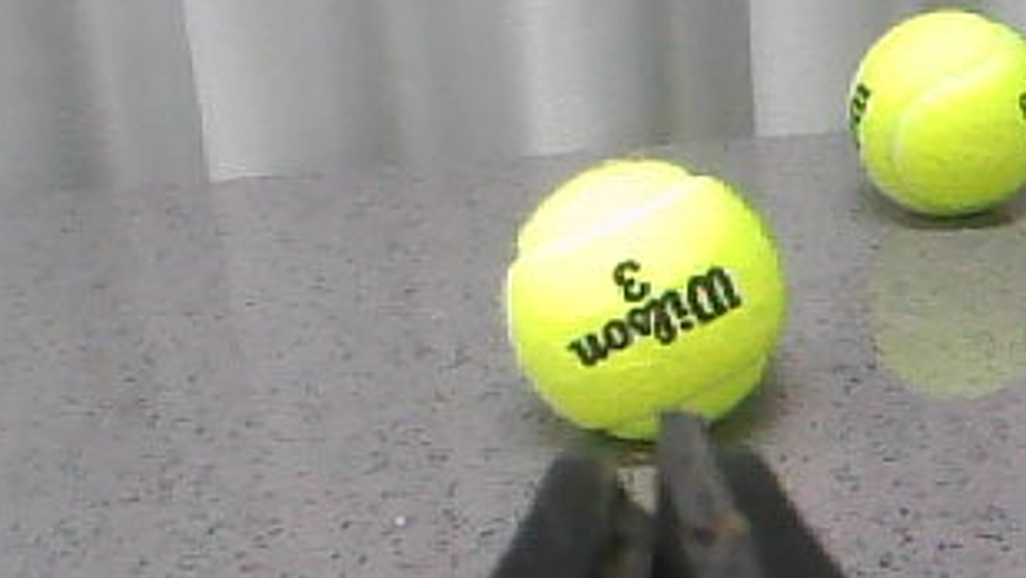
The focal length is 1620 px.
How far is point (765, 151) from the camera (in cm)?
65.8
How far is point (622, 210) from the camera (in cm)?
38.1
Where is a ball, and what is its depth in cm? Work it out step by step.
Pixel: (649, 280)
Edge pixels: (506, 298), (785, 298)
Size in pixels = 785 − 506 = 279 px
Actual size ≈ 6.6 cm
Depth = focal length × actual size ÷ size in pixels = 1620 × 6.6 ÷ 279 = 38.3 cm
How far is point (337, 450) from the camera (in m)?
0.411
